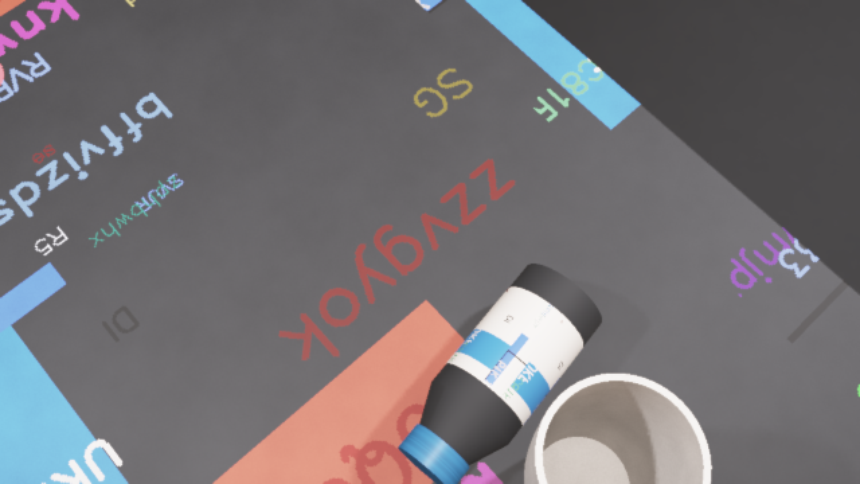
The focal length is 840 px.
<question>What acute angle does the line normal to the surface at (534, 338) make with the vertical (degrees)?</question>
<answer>9 degrees</answer>
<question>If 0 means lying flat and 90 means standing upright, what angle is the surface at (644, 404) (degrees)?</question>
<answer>89 degrees</answer>
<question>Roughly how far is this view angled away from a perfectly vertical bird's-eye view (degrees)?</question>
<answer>22 degrees</answer>
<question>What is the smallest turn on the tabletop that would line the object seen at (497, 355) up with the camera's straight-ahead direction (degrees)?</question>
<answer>39 degrees</answer>
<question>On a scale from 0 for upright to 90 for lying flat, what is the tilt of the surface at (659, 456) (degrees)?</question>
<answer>4 degrees</answer>
